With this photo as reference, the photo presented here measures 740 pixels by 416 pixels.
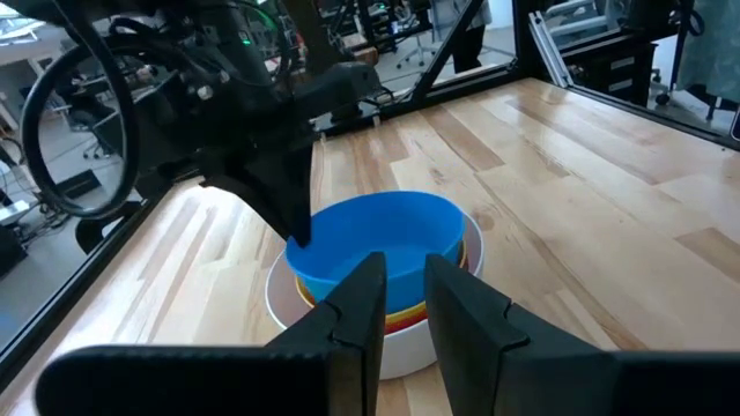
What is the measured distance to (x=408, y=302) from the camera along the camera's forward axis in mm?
209

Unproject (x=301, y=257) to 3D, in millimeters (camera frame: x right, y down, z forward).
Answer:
(-51, 32, 267)

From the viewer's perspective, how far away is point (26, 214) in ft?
9.831

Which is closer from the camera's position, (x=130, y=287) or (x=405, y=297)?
(x=405, y=297)

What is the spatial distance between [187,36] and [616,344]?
308 mm

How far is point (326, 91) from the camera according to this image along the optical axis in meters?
0.211

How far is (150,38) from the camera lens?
191 millimetres

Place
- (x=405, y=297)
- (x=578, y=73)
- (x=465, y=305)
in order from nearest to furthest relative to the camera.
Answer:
(x=465, y=305) < (x=405, y=297) < (x=578, y=73)

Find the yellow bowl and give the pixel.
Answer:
(310, 295)

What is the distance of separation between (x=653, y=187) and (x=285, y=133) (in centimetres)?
32.9

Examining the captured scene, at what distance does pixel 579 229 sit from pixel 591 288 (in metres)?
0.070

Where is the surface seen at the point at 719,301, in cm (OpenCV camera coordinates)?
(21.6, 5.5, 23.1)

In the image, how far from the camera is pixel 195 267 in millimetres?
431

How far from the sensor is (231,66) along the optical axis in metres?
0.218

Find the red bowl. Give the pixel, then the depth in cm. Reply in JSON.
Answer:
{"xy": [398, 321], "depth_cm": 21.0}

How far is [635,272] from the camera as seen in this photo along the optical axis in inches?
10.45

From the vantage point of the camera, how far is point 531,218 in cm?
34.7

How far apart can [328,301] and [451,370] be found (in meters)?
0.032

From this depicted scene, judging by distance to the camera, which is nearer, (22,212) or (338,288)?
(338,288)
